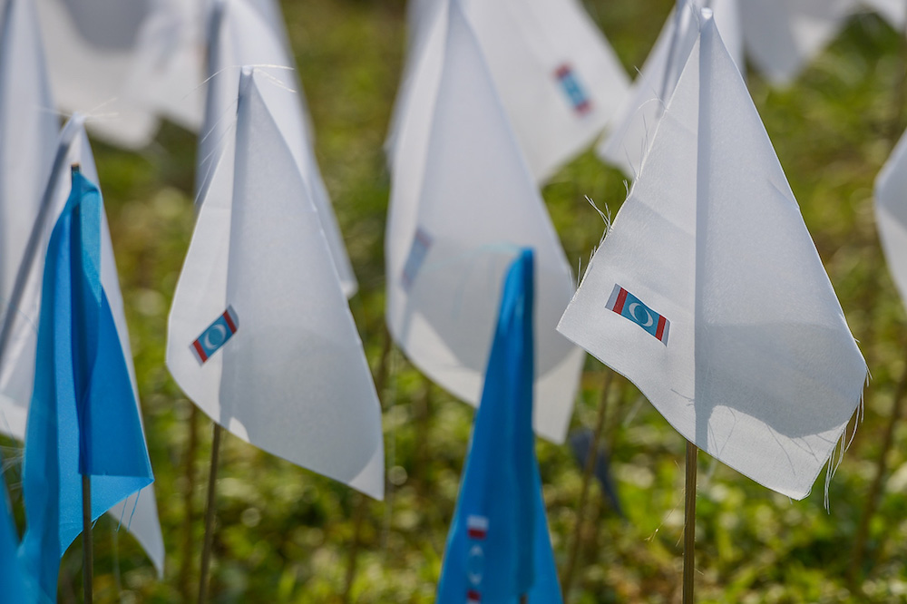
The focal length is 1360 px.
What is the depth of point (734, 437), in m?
0.703
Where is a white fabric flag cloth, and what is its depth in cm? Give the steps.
Location: (722, 290)
Endpoints: (704, 11), (776, 490)
Span in the image = sqrt((776 - 704)**2 + (490 - 11)**2) = 484 px
Physical span ~ 24.6 cm
Depth = focal length * physical span / span in the image = 1360 * 24.6 / 484 = 69.1 cm
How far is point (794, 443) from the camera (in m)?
0.702
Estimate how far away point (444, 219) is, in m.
0.880
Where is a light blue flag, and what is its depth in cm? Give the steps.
Location: (77, 398)
Endpoints: (55, 598), (84, 180)
Span in the image = sqrt((84 - 55)**2 + (598 - 180)**2) = 419 px
Physical span ~ 22.4 cm
Depth = focal length * physical span / span in the image = 1360 * 22.4 / 419 = 72.7 cm
